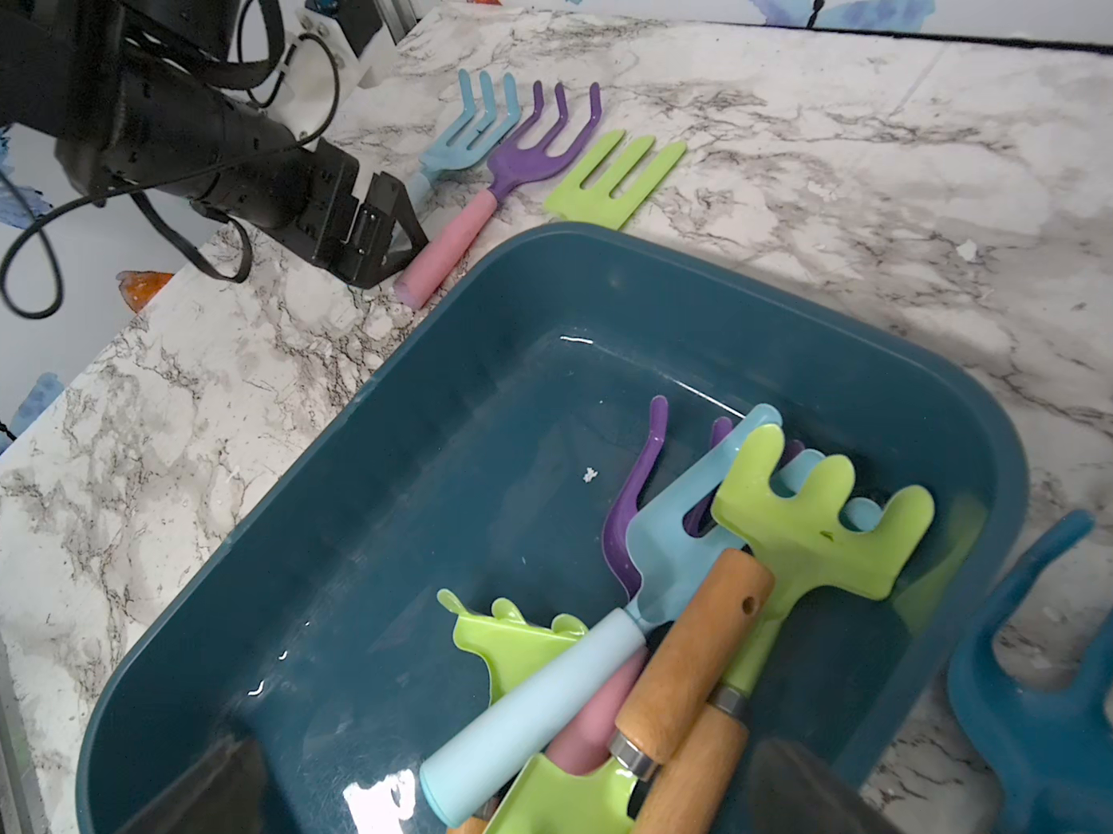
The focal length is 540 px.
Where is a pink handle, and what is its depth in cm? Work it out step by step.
Position in the image: (447, 247)
Opposite edges: (402, 302), (491, 195)
Span in pixels = sqrt((491 - 402)^2 + (302 - 195)^2) = 139 px
True span ≈ 10.4 cm
Distance from the camera = focal length * true span / span in pixels = 540 * 10.4 / 139 = 40.4 cm
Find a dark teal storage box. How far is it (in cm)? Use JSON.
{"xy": [436, 493], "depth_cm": 31.2}
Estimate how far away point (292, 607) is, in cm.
30.2
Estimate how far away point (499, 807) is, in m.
0.19
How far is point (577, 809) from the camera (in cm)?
19.8
